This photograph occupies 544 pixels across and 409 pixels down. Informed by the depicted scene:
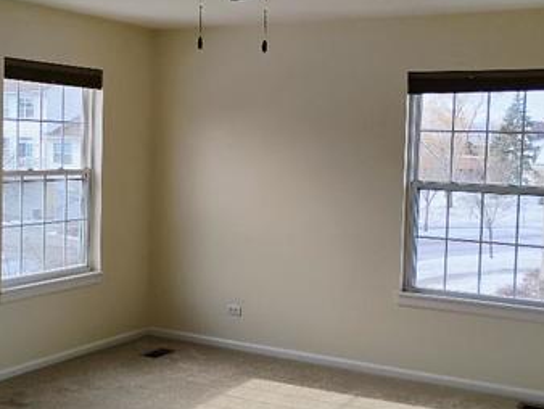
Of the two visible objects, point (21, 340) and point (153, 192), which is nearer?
point (21, 340)

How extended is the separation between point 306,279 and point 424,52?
1.71 meters

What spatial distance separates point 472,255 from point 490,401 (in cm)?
91

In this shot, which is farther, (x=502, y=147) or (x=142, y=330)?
(x=142, y=330)

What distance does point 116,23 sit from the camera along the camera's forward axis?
231 inches

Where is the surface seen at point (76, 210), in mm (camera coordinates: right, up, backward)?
(-1366, -39, -5783)

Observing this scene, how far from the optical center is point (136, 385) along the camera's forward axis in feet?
16.7

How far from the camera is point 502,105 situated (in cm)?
526

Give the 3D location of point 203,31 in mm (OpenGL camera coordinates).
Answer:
(-499, 1261, -6076)

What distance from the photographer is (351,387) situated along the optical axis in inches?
207

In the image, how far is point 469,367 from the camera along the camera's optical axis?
534 cm

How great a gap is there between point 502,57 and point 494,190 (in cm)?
82

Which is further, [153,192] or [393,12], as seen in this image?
[153,192]

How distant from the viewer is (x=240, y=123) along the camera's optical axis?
6.01 m

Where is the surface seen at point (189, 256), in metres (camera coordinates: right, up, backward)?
(-0.63, -0.39, -6.30)

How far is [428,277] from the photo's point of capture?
5533mm

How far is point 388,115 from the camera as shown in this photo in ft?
18.0

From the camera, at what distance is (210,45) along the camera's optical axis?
6.09 metres

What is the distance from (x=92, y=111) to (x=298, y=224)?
5.41 ft

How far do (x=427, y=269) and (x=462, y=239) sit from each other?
305 millimetres

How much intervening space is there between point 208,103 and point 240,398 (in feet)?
7.35
